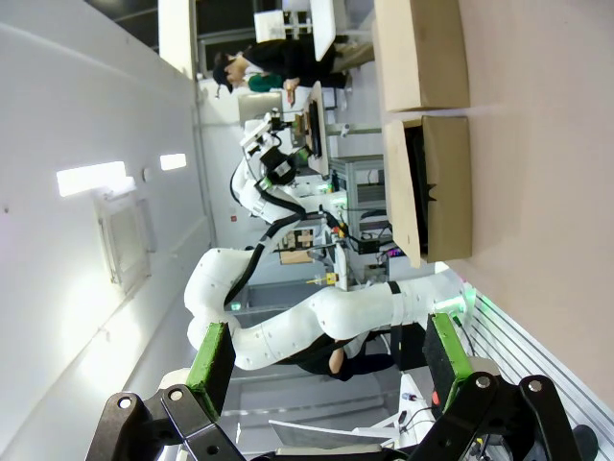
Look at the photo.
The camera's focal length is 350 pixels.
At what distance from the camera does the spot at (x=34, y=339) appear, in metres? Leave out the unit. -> 1.44
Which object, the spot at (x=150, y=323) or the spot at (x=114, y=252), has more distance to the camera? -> spot at (x=150, y=323)
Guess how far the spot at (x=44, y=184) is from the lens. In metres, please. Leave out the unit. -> 1.71
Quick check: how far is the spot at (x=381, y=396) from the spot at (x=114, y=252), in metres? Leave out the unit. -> 3.49
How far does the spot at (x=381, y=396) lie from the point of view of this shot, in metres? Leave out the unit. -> 4.08
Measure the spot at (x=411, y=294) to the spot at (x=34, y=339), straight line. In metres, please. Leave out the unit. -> 1.90
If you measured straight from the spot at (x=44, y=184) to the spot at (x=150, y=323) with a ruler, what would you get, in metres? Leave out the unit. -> 1.77
